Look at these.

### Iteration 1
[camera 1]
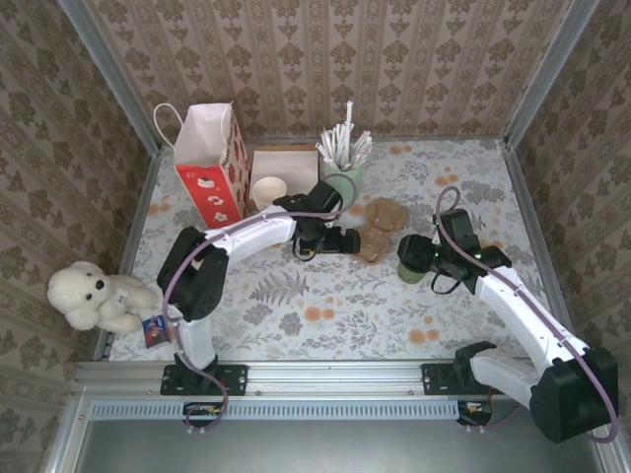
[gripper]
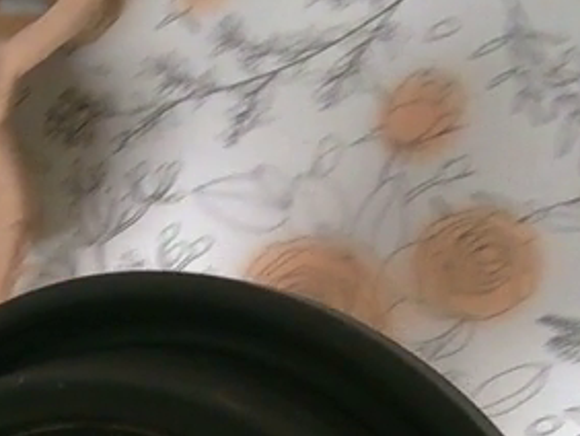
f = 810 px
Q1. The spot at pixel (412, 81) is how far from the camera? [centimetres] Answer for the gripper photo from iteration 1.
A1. 20.9


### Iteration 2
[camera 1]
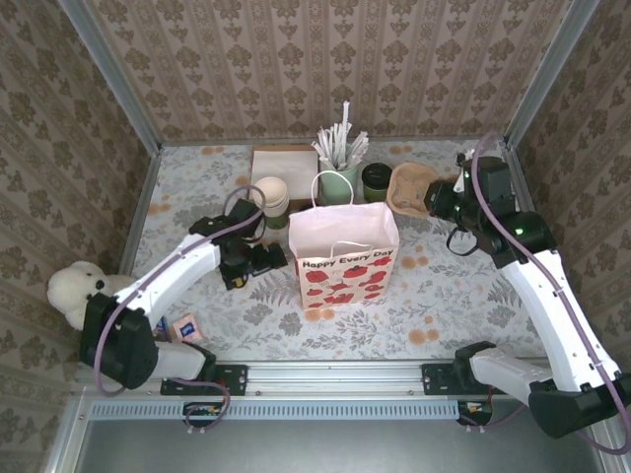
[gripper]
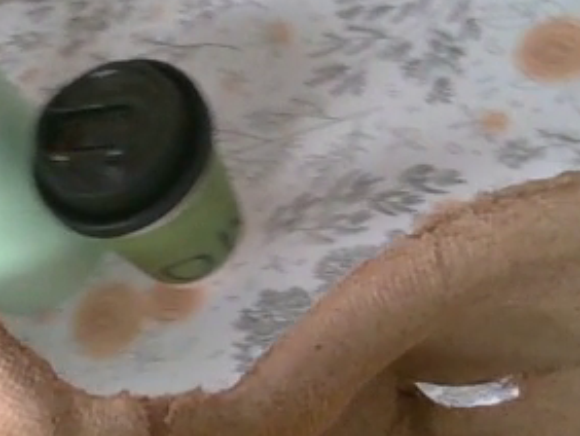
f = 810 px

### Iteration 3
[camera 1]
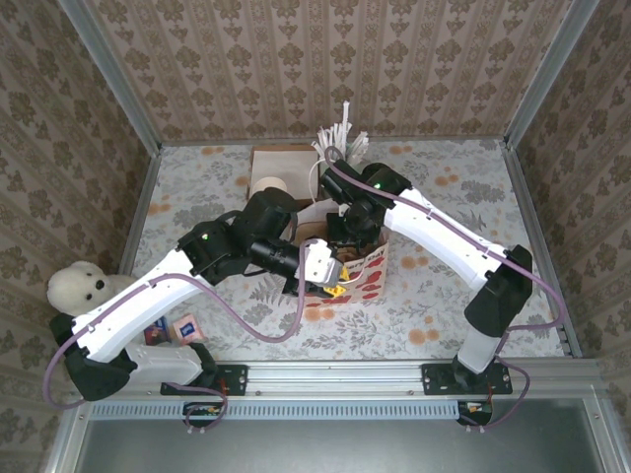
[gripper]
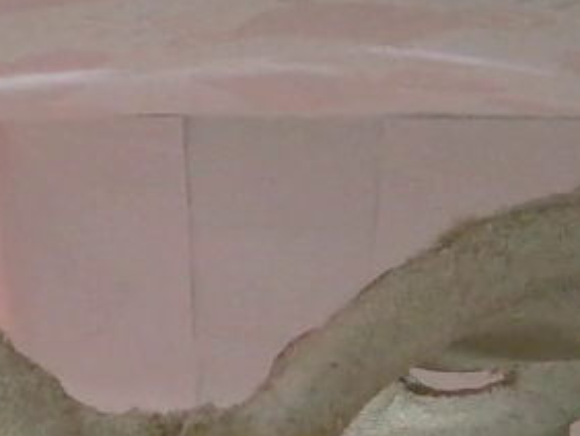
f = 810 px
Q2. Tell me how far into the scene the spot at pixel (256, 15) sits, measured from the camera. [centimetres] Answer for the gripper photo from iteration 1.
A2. 21.9

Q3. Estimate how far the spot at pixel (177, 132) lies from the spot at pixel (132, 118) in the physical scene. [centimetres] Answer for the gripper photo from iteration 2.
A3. 2.4

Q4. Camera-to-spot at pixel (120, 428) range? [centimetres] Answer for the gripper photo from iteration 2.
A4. 6.8

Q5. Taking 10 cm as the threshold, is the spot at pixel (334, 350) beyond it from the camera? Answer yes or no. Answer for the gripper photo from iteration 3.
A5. No.

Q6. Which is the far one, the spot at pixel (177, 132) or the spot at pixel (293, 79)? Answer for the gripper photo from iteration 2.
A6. spot at pixel (293, 79)

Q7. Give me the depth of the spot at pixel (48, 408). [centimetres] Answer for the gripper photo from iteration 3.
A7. 6.9

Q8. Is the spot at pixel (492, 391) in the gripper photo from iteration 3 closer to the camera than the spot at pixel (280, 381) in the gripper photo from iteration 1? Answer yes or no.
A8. No.

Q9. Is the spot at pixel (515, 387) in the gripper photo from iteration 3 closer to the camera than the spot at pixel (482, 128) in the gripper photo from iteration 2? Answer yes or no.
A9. Yes.

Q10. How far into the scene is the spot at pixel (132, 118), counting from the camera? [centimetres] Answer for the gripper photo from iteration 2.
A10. 35.3

